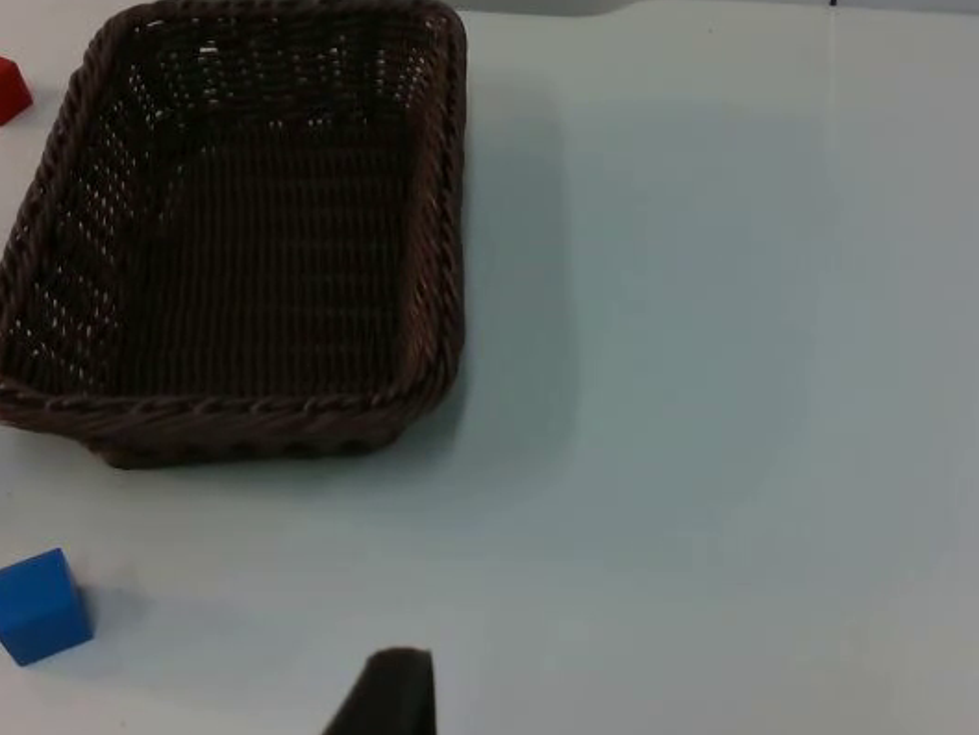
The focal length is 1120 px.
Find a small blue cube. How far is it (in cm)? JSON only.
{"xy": [34, 602], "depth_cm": 41.8}
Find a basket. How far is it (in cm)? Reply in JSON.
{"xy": [232, 273], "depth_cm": 55.8}
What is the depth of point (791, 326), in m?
0.534
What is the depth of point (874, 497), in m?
0.469
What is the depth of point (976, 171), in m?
0.605
